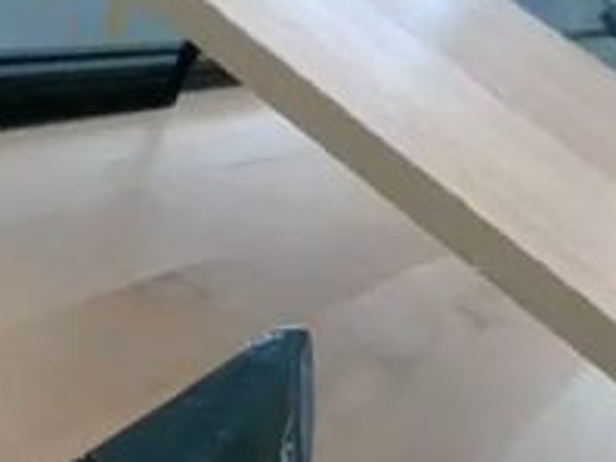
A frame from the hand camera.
<question>Need depth of the spot at pixel (143, 401) from the camera. Report lengths in inches. Round it.</question>
<answer>14</answer>
<question>Depth of the spot at pixel (4, 153) from the viewer? Report lengths in inches. Round it.</question>
<answer>17</answer>
<question>How far away from the viewer does the spot at pixel (224, 175) sit? Report lengths in inches. Round it.</question>
<answer>20</answer>
<question>Looking at this photo, what's the depth of the spot at pixel (221, 441)? Report lengths in inches. Round it.</question>
<answer>3</answer>
<question>Please tell me the depth of the spot at pixel (85, 277) as seen from the camera. Report lengths in inches. Round it.</question>
<answer>15</answer>
